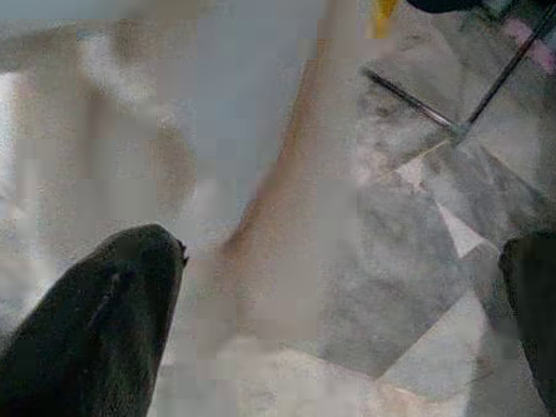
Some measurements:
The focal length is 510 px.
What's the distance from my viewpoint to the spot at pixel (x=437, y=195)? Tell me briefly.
In this image, the depth of the spot at pixel (x=437, y=195) is roughly 105.0 centimeters.
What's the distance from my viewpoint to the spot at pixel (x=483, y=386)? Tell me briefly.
In this image, the depth of the spot at pixel (x=483, y=386) is roughly 82.0 centimeters.
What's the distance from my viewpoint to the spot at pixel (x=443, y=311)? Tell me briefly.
In this image, the depth of the spot at pixel (x=443, y=311) is roughly 88.2 centimeters.
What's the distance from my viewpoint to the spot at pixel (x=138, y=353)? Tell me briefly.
In this image, the depth of the spot at pixel (x=138, y=353) is roughly 7.9 centimeters.
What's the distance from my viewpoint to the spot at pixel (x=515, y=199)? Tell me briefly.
In this image, the depth of the spot at pixel (x=515, y=199) is roughly 112.5 centimeters.
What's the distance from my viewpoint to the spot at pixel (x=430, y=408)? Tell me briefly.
In this image, the depth of the spot at pixel (x=430, y=408) is roughly 77.2 centimeters.
